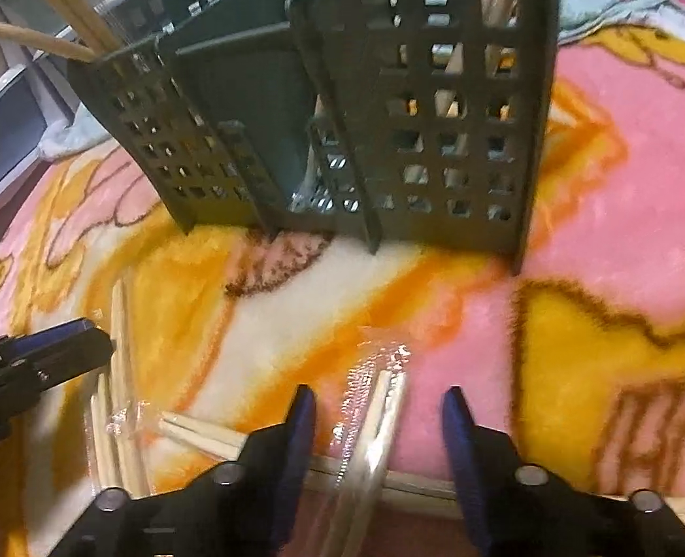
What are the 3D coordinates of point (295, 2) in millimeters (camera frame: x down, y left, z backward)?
(-68, 13, -82)

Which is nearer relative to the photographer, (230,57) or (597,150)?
(230,57)

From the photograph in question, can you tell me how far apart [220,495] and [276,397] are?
0.064 m

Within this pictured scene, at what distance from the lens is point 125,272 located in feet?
0.670

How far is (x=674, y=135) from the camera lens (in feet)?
0.507

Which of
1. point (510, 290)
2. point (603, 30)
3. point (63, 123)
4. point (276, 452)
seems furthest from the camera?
point (63, 123)

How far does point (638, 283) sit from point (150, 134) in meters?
0.203

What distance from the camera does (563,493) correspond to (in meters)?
0.066

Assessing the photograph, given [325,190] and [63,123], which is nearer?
[325,190]

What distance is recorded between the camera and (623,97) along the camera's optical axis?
18.1 cm

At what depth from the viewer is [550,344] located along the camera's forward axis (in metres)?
0.120

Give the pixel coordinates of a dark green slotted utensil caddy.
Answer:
(383, 132)

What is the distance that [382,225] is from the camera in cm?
15.6

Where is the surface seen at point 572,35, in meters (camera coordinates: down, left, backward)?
(-0.187, -0.166, -0.225)

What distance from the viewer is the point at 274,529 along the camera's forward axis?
69 millimetres

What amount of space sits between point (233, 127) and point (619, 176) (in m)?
0.167

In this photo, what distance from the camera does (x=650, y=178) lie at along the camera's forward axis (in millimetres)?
144

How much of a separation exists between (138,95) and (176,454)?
0.454 ft
